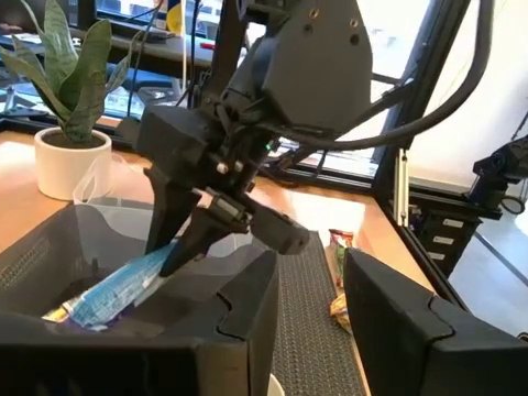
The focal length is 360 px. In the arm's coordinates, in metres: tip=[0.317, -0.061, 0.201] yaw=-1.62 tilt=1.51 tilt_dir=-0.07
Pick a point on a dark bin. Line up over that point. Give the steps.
Dark bin: at (11, 275)
Where the gripper would land: below the image
Gap right in the image ~ -0.172 m
Gap up in the image ~ 0.127 m
Image right, in the arm's axes = (cos(yaw), sin(yaw)) = (cos(-1.62), sin(-1.62)) = (-0.049, -0.999)
Image up, in the arm's axes = (-sin(yaw), cos(yaw)) = (0.999, -0.049)
Move = gap right * image right + gap up * image up = -0.172 * (-0.049, -0.999) + 0.127 * (0.999, -0.049) = (0.135, 0.166) m
Target = tip + move = (0.317, -0.061) + (0.135, 0.166) = (0.452, 0.105) m
Distance to move = sqrt(0.135**2 + 0.166**2) = 0.214 m
Lined up before moving (within 0.02 m)? 0.214 >= 0.02, so no
